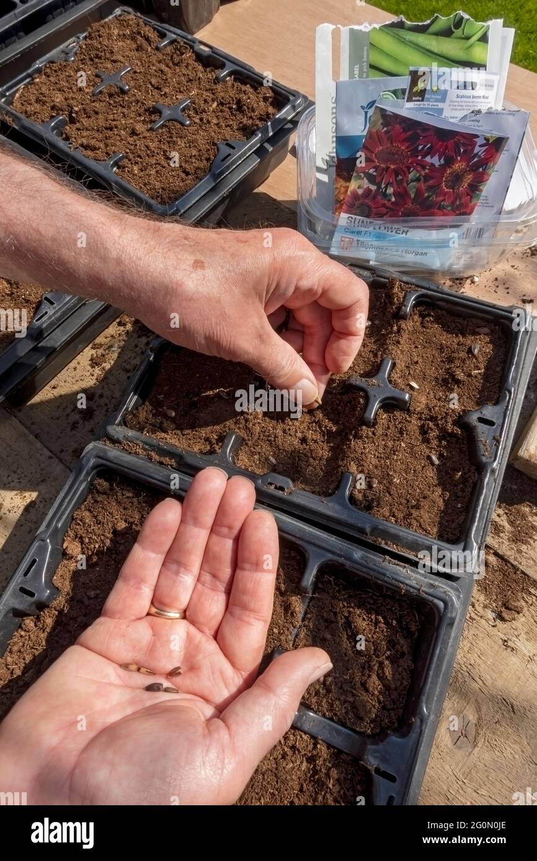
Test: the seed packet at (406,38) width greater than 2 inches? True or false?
true
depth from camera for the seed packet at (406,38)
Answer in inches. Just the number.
17.0
